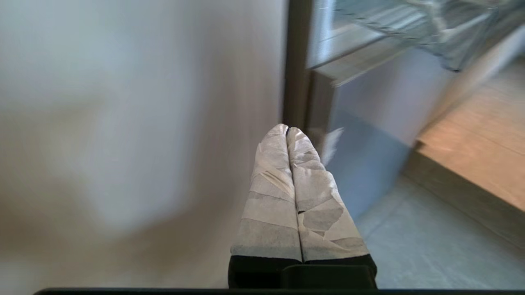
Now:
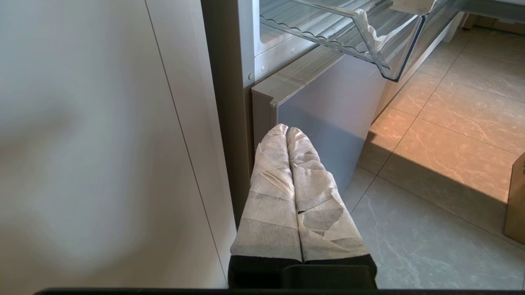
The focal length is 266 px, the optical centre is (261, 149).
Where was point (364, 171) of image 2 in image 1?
[406, 179]
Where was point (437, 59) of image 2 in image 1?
[509, 75]
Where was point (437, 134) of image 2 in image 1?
[495, 152]
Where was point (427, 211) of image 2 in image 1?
[471, 230]
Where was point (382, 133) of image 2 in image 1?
[432, 144]
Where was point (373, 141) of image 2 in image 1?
[420, 150]
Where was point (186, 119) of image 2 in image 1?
[258, 88]
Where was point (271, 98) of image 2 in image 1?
[332, 79]
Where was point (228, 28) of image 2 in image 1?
[305, 12]
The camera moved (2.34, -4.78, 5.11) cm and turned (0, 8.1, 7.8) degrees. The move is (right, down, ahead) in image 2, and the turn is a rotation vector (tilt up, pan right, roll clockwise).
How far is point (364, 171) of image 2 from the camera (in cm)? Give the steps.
In image 1: (406, 179)
Lens distortion: small
With the camera's turn undone = (406, 179) rotated by (0, -8.1, -7.8) degrees = (363, 161)
Parallax in y = 161 - 171 = -10 px
Pixels from centre = 161 - 149 = 12 px
Depth = (focal length · move down - pixels from centre · move ahead) / parallax = (266 · (-4.78) - 12 · 5.11) / (-10) = (-1271.48 - 61.32) / (-10) = -1332.8 / (-10) = 133.3 cm
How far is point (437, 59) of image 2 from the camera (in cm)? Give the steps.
In image 1: (509, 75)
Lens distortion: small
With the camera's turn undone = (509, 75) rotated by (0, -8.1, -7.8) degrees = (436, 56)
Parallax in y = 56 - 59 = -3 px, too small to triangulate
Depth by eye ≈ 213.0 cm
